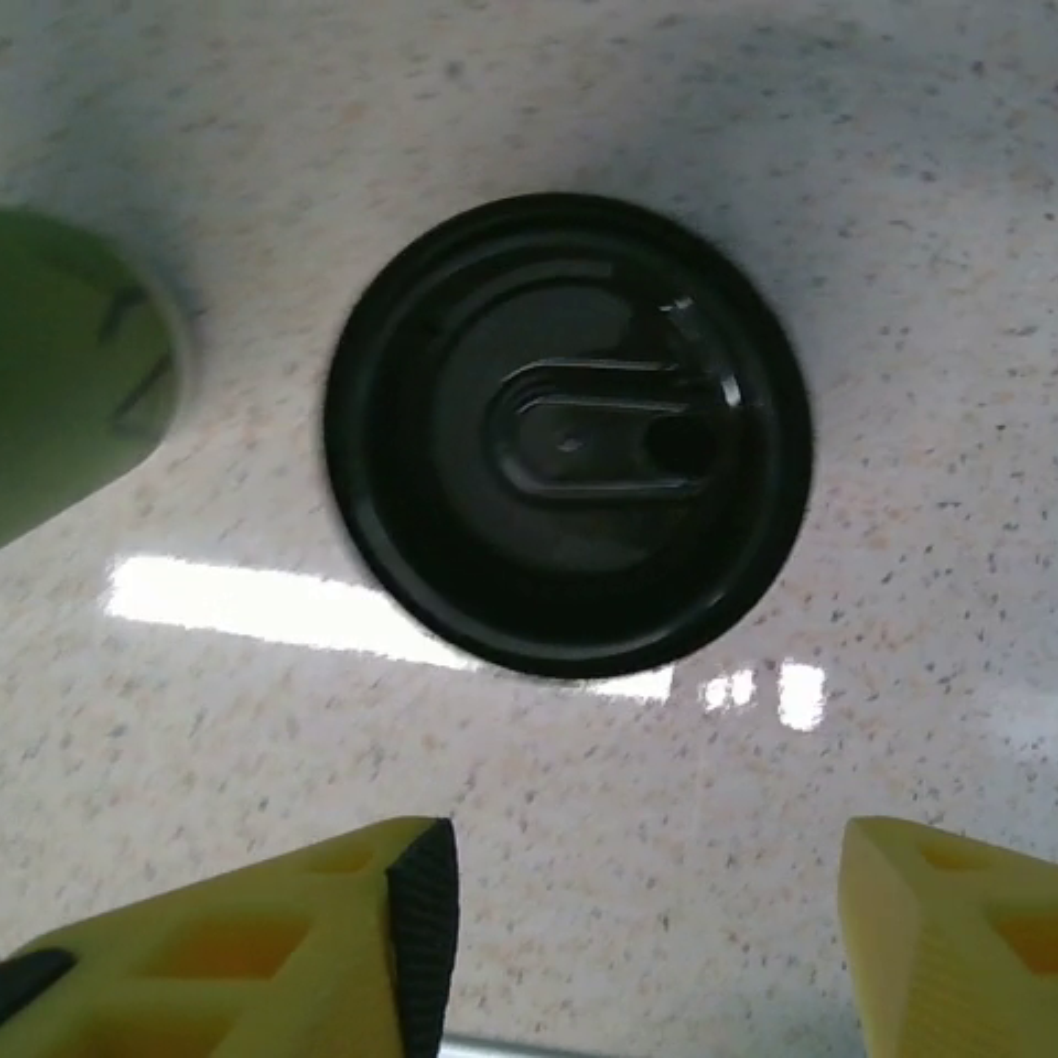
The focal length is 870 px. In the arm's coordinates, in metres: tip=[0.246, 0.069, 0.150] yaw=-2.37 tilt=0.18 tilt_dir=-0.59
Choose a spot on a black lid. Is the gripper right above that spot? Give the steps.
Black lid: pixel (569, 424)
Going straight down, the gripper lands at: (654, 608)
Error right in the image ≈ -0.017 m
Error up in the image ≈ 0.032 m
Image right, in the arm's axes = (cos(yaw), sin(yaw)) = (cos(-2.37), sin(-2.37)) = (-0.717, -0.697)
Image up, in the arm's axes = (-sin(yaw), cos(yaw)) = (0.697, -0.717)
Move = error right × image right + error up × image up = -0.017 × (-0.717, -0.697) + 0.032 × (0.697, -0.717) = (0.034, -0.011) m
Target = tip + move = (0.246, 0.069) + (0.034, -0.011) = (0.280, 0.058) m
Distance to move = √(0.034² + (-0.011)²) = 0.036 m
Lined up (within 0.02 m)? 0.036 ≥ 0.02, so no
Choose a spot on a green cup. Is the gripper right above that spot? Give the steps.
Green cup: pixel (49, 342)
Going straight down, the gripper lands at: (654, 608)
Error right in the image ≈ -0.112 m
Error up in the image ≈ 0.052 m
Image right, in the arm's axes = (cos(yaw), sin(yaw)) = (cos(-2.37), sin(-2.37)) = (-0.717, -0.697)
Image up, in the arm's axes = (-sin(yaw), cos(yaw)) = (0.697, -0.717)
Move = error right × image right + error up × image up = -0.112 × (-0.717, -0.697) + 0.052 × (0.697, -0.717) = (0.117, 0.041) m
Target = tip + move = (0.246, 0.069) + (0.117, 0.041) = (0.363, 0.110) m
Distance to move = √(0.117² + 0.041²) = 0.124 m
Lined up (within 0.02 m)? 0.124 ≥ 0.02, so no
